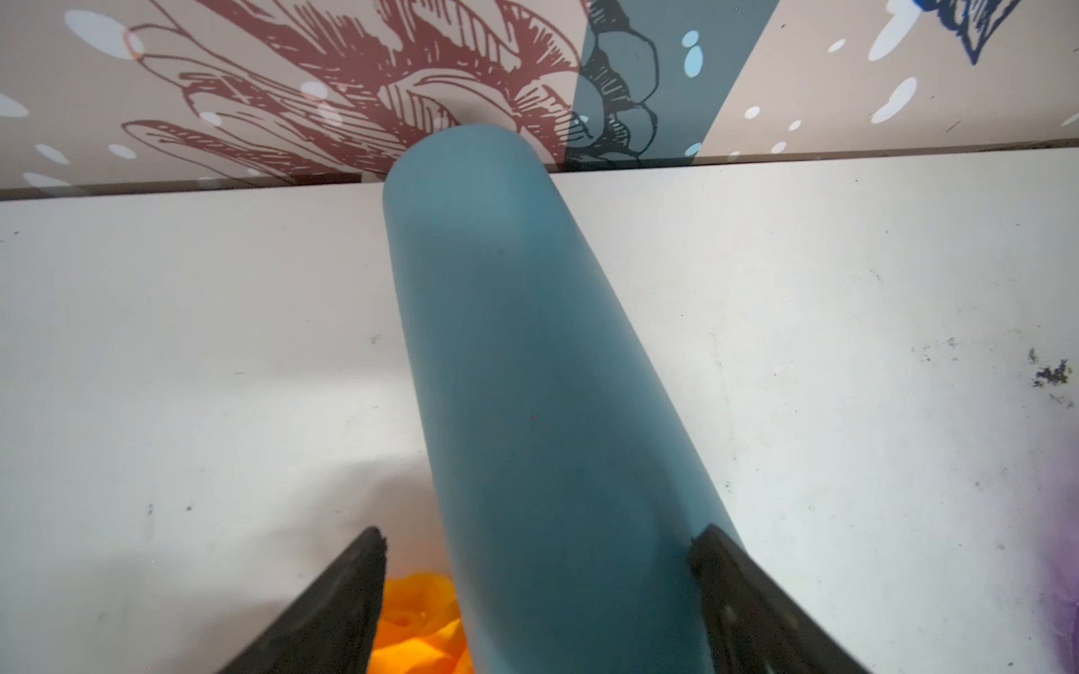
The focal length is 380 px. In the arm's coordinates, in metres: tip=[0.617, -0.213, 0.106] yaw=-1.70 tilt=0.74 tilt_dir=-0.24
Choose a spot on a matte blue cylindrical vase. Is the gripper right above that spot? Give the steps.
Matte blue cylindrical vase: at (556, 611)
Where the gripper would land: (534, 547)
Offset right in the image ≈ 0.004 m
Offset up in the image ≈ -0.010 m
Image right, in the arm's axes = (cos(yaw), sin(yaw)) = (cos(-1.70), sin(-1.70)) = (-0.129, -0.992)
Image up, in the arm's axes = (-sin(yaw), cos(yaw)) = (0.992, -0.129)
Move = offset right * image right + offset up * image up = 0.004 * (-0.129, -0.992) + (-0.010) * (0.992, -0.129) = (-0.010, -0.003) m
New position = tip + move = (0.617, -0.213) + (-0.010, -0.003) = (0.607, -0.216) m
Length of the move = sqrt((-0.010)^2 + (-0.003)^2) = 0.010 m
Lined up (within 0.02 m)? 0.010 < 0.02, so yes
